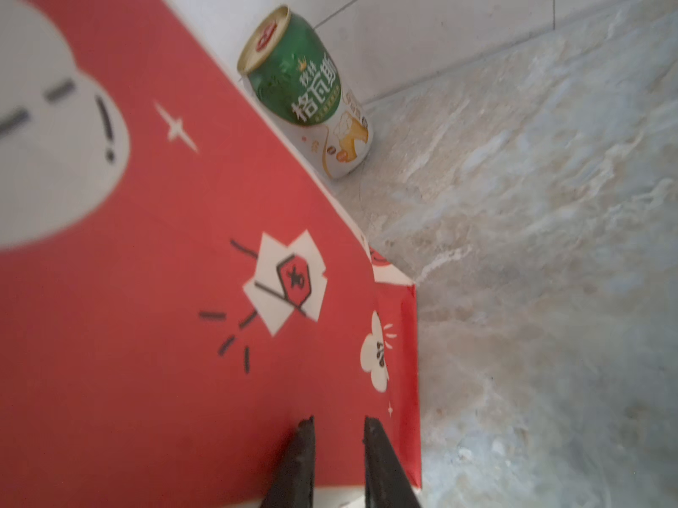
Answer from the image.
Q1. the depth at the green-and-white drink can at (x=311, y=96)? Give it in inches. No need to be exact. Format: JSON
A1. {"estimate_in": 9}

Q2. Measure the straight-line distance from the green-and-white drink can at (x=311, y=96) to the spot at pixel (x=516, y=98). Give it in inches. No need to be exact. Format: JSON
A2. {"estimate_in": 6}

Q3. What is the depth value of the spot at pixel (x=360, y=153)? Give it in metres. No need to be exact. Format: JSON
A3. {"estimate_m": 0.26}

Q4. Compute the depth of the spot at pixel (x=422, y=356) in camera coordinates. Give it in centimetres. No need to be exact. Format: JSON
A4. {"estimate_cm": 17}

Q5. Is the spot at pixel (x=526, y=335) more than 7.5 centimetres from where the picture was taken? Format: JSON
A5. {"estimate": true}

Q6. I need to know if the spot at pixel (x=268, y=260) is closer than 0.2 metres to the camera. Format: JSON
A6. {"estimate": true}

